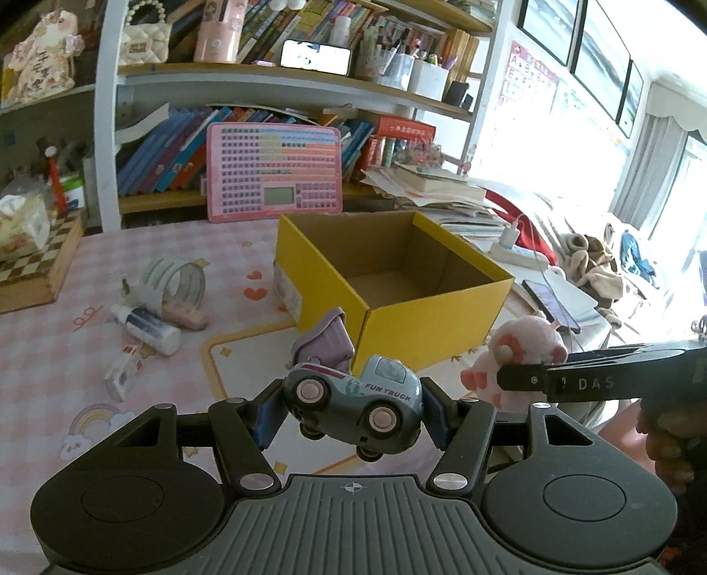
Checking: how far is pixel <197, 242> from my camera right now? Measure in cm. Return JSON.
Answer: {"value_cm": 55.5}
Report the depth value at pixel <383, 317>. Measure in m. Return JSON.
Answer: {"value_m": 0.292}
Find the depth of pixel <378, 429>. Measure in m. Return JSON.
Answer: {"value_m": 0.110}
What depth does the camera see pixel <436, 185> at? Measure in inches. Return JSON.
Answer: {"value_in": 29.6}
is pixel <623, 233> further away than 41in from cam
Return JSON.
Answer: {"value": true}
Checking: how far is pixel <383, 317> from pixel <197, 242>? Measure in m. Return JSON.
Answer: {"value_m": 0.431}
